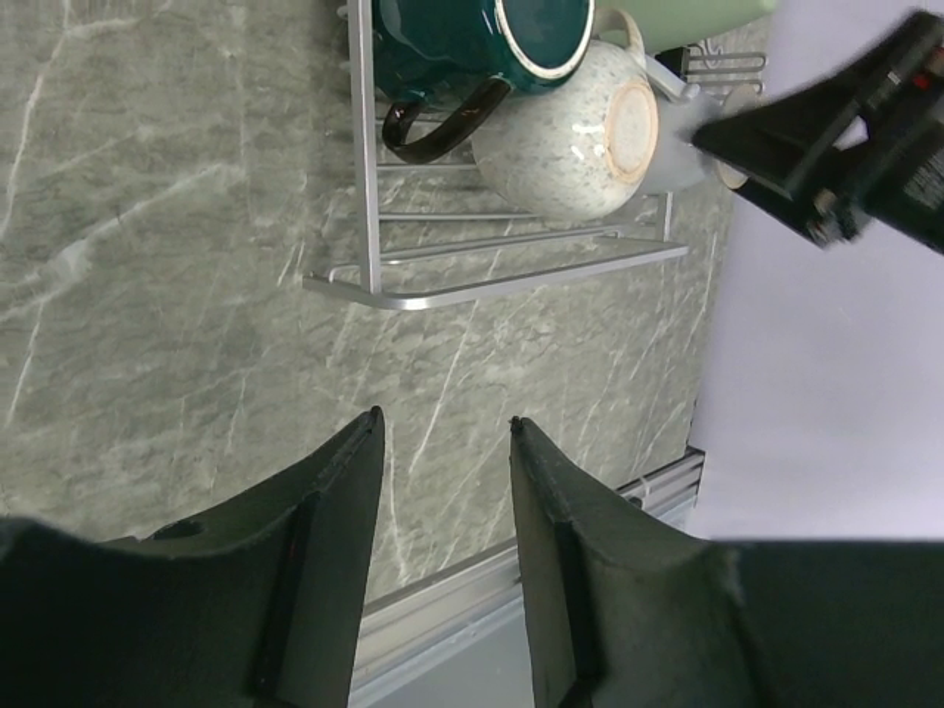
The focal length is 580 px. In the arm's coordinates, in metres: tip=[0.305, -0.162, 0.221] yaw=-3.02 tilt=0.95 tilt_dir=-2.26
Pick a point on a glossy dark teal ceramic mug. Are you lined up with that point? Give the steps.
Glossy dark teal ceramic mug: pixel (447, 55)
Where the gripper would land if lowered vertically: (168, 307)
Gap right in the picture ≈ 0.096 m
Gap up in the picture ≈ 0.115 m
Picture right, in the arm's axes = (cos(yaw), sin(yaw)) = (cos(-3.02), sin(-3.02)) = (-0.993, -0.121)
Picture up, in the arm's axes = (-sin(yaw), cos(yaw)) = (0.121, -0.993)
Move = gap right × picture right + gap up × picture up = 0.096 × (-0.993, -0.121) + 0.115 × (0.121, -0.993) = (-0.081, -0.126) m
Goal = tip + move = (0.305, -0.162) + (-0.081, -0.126) = (0.224, -0.288) m
Distance to move = √((-0.081)² + (-0.126)²) = 0.150 m
Lined up (within 0.02 m)? 0.150 ≥ 0.02, so no
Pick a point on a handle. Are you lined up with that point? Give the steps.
Handle: pixel (490, 95)
Where the gripper would land if lowered vertically: (168, 307)
Gap right in the picture ≈ 0.102 m
Gap up in the picture ≈ 0.097 m
Picture right, in the arm's axes = (cos(yaw), sin(yaw)) = (cos(-3.02), sin(-3.02)) = (-0.993, -0.121)
Picture up, in the arm's axes = (-sin(yaw), cos(yaw)) = (0.121, -0.993)
Move = gap right × picture right + gap up × picture up = 0.102 × (-0.993, -0.121) + 0.097 × (0.121, -0.993) = (-0.090, -0.109) m
Goal = tip + move = (0.305, -0.162) + (-0.090, -0.109) = (0.215, -0.271) m
Distance to move = √((-0.090)² + (-0.109)²) = 0.141 m
Lined up (within 0.02 m)? 0.141 ≥ 0.02, so no
